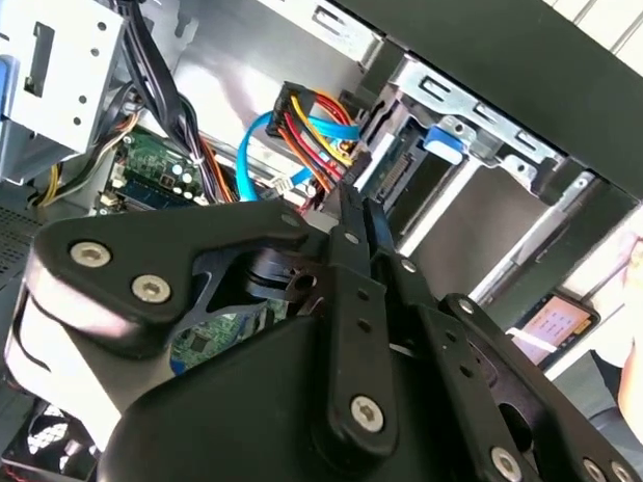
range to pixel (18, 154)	0.196 metres
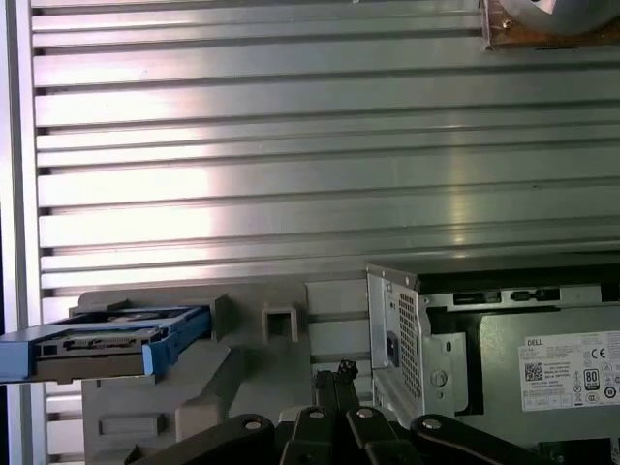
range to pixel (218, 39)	0.378 metres
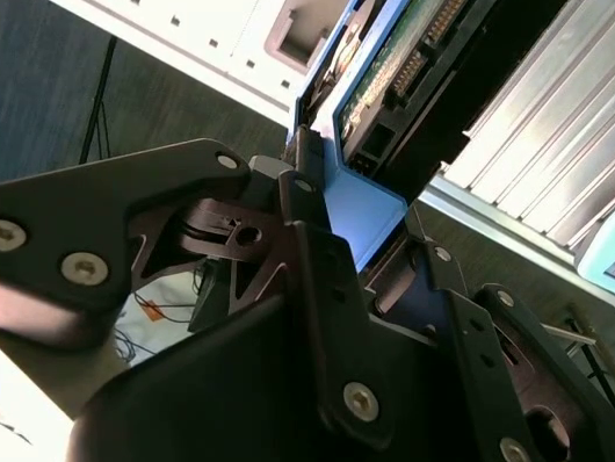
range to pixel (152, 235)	0.096 metres
